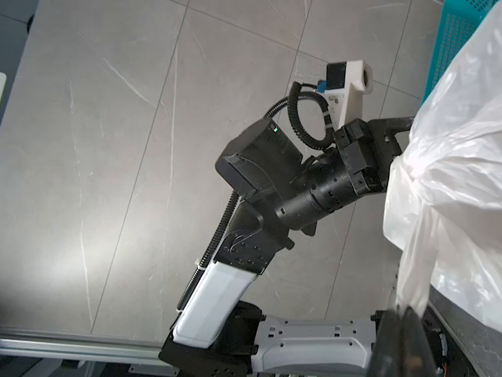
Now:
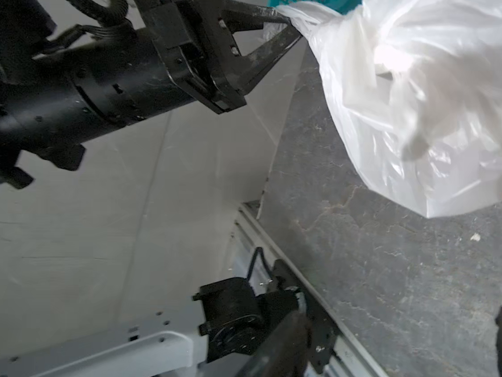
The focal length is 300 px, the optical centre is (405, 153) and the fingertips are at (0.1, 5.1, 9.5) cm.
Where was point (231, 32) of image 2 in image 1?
[393, 139]
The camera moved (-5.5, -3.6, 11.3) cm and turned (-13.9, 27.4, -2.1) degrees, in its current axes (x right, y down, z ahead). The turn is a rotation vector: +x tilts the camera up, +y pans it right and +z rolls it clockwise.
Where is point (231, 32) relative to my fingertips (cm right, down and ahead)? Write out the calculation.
Same point in image 1: (393, 139)
Lens distortion: small, but non-square pixels can throw off triangulation
Estimated depth ≈ 24.1 cm
Right of the camera ≈ -14.0 cm
Down from the camera ≈ -9.0 cm
From the fingertips = (right, down, depth) - fingertips = (-14.0, -9.0, 24.1) - (0.1, 5.1, 9.5) = (-14.1, -14.1, 14.6) cm
Between the fingers? no
